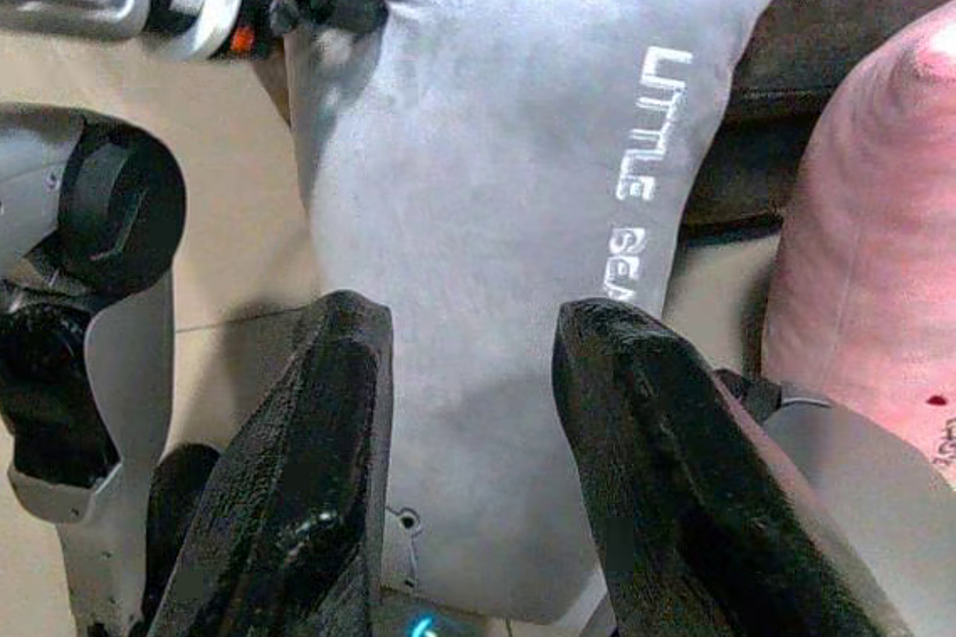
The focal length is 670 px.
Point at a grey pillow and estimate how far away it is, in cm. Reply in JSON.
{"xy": [503, 148], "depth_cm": 34.3}
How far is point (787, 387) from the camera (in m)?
0.252
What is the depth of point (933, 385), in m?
0.373
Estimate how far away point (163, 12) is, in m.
0.246
